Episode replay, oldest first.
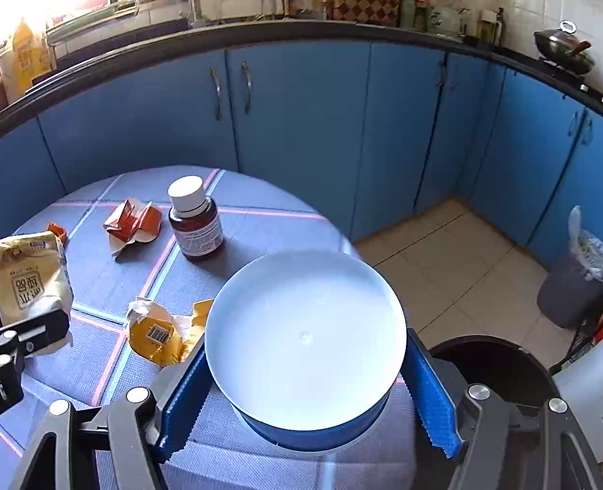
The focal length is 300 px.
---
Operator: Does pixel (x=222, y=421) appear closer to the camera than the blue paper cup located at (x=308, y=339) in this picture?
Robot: no
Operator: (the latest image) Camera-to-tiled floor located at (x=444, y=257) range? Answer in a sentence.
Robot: The tiled floor located at (x=444, y=257) is at a depth of 109 cm.
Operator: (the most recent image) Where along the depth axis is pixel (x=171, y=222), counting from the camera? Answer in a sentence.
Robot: Seen from the camera, pixel (x=171, y=222) lies at a depth of 23 cm.
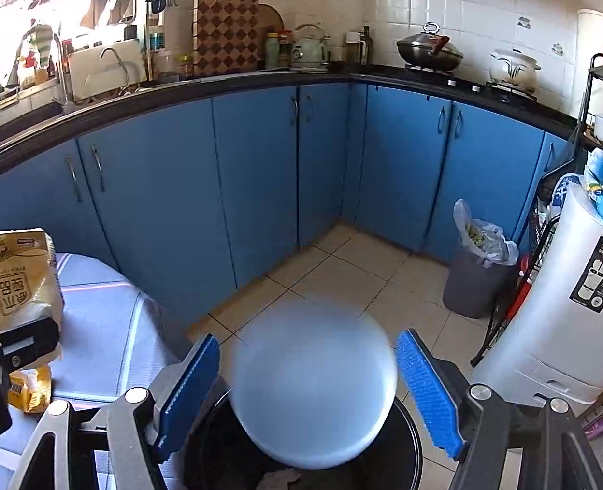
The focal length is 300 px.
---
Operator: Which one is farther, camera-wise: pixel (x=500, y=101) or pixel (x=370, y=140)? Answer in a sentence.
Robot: Out of pixel (x=500, y=101) and pixel (x=370, y=140), the one further from the camera is pixel (x=370, y=140).
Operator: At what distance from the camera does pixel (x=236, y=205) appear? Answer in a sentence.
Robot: The distance between the camera and pixel (x=236, y=205) comes out to 94 cm.
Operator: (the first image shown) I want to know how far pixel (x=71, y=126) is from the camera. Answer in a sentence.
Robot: The camera sees pixel (x=71, y=126) at a depth of 38 cm.
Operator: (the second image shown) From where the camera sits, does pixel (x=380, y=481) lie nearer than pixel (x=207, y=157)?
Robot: yes
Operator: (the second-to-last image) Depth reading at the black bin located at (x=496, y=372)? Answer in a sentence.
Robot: The depth of the black bin located at (x=496, y=372) is 28 cm.
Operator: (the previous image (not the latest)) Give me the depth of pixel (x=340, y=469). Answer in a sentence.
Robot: As far as I can tell, pixel (x=340, y=469) is 14 cm from the camera.
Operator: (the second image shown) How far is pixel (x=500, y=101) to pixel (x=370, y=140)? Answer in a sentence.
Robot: In the real scene, pixel (x=500, y=101) and pixel (x=370, y=140) are separated by 59 cm, point to point.
